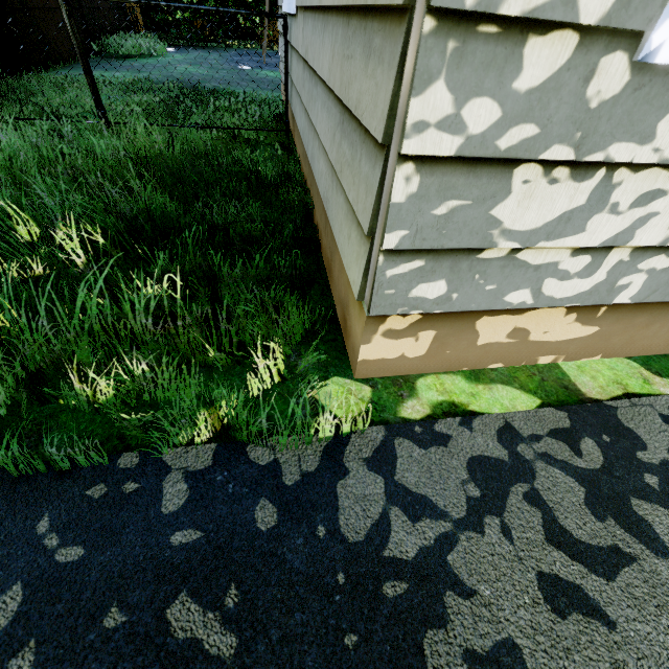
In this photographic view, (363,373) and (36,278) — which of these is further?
(36,278)

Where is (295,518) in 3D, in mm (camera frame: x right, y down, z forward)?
(-114, 539, 977)

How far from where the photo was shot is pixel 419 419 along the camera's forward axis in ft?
4.23

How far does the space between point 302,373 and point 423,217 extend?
787 millimetres

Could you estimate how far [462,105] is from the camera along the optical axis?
2.44ft

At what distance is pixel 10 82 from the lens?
15.1 feet

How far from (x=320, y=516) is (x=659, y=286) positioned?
59.1 inches

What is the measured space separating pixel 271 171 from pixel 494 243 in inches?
78.0

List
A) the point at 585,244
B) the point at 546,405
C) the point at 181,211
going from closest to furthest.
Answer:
the point at 585,244, the point at 546,405, the point at 181,211

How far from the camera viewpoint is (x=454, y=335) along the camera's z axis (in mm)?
1317

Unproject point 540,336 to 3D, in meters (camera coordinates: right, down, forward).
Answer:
(0.87, 0.01, 1.41)

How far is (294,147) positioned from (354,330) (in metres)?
2.97

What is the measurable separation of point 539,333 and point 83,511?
1712 millimetres

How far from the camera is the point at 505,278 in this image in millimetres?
1127

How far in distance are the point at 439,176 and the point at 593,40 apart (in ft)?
1.26

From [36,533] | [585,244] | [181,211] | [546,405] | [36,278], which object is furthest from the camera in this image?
[181,211]

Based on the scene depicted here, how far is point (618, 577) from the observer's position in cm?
94

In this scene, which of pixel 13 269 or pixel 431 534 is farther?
pixel 13 269

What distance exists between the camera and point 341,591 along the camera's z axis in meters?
0.87

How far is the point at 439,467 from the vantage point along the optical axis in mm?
1122

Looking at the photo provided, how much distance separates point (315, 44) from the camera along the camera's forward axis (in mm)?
1787

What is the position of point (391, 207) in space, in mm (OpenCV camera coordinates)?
(151, -336, 884)
